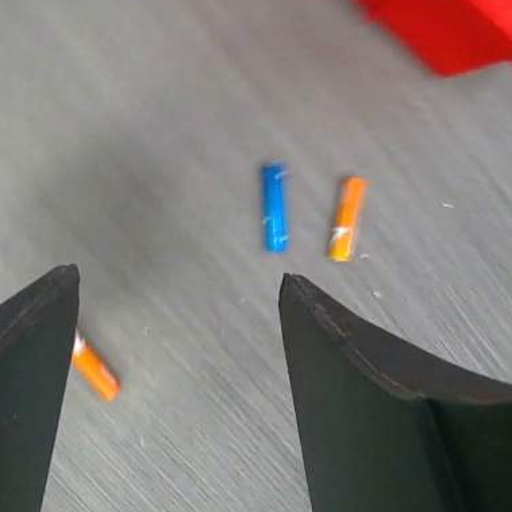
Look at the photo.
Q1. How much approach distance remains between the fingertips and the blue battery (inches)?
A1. 3.9 in ahead.

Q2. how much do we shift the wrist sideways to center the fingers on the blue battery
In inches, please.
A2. 1.7 in right to line up with the blue battery.

